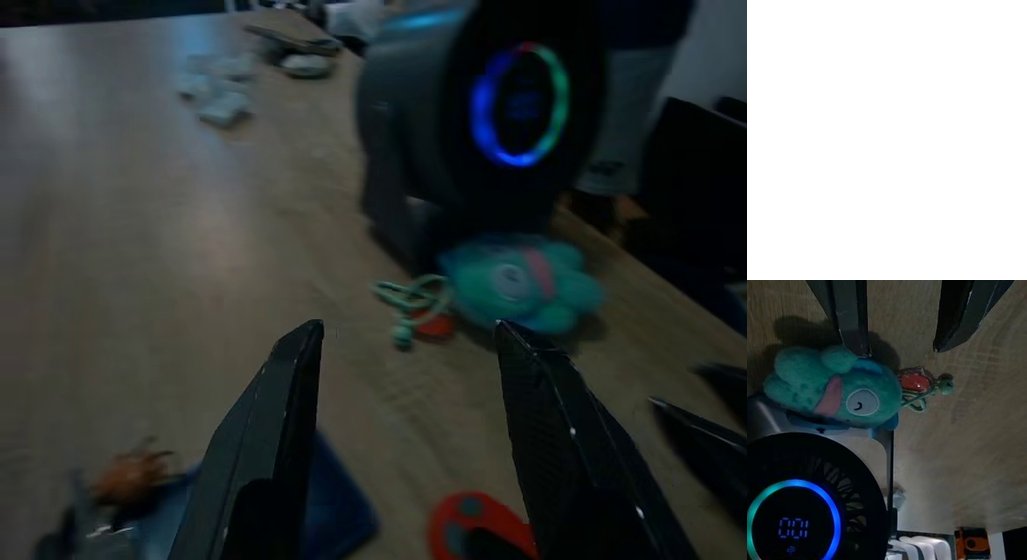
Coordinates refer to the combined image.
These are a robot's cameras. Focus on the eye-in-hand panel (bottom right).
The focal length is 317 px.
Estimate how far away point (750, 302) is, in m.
0.208
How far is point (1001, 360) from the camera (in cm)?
24.8
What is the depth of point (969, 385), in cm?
27.6
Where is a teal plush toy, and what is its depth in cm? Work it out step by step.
Pixel: (834, 394)
Opposite edges: (774, 369), (901, 398)
Apparent size = sqrt((901 - 774)**2 + (398 - 369)**2) = 130 px
Physical size ~ 9.4 cm
Depth = focal length * physical size / apparent size = 317 * 9.4 / 130 = 22.9 cm
